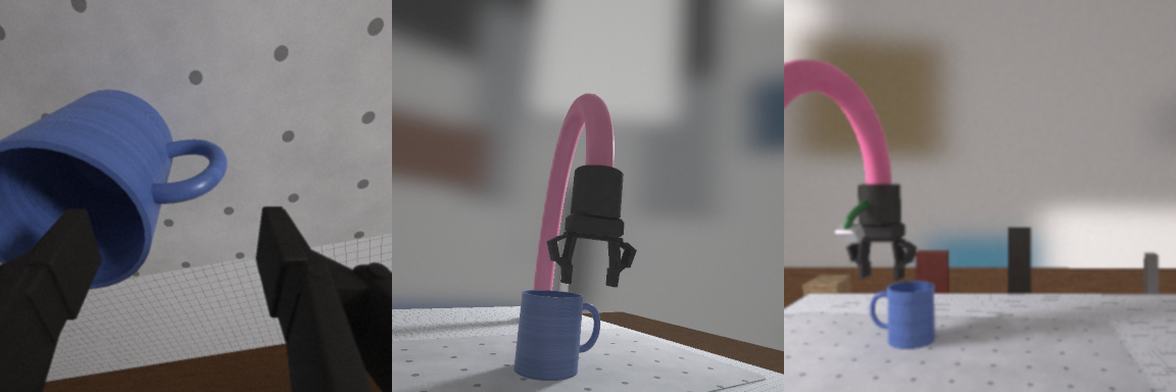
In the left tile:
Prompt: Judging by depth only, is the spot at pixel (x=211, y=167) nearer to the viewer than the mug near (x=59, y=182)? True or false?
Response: true

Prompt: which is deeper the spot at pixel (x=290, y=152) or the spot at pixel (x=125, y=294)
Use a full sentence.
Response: Out of the spot at pixel (x=290, y=152) and the spot at pixel (x=125, y=294), the one further from the camera is the spot at pixel (x=125, y=294).

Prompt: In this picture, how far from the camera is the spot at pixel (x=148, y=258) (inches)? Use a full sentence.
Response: The spot at pixel (x=148, y=258) is at a depth of 10.1 inches.

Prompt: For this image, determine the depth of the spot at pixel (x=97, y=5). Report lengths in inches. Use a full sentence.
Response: Seen from the camera, the spot at pixel (x=97, y=5) lies at a depth of 5.9 inches.

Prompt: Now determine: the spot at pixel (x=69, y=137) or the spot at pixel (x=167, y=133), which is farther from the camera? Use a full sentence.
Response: Given the spot at pixel (x=69, y=137) and the spot at pixel (x=167, y=133), the farther one from the lens is the spot at pixel (x=167, y=133).

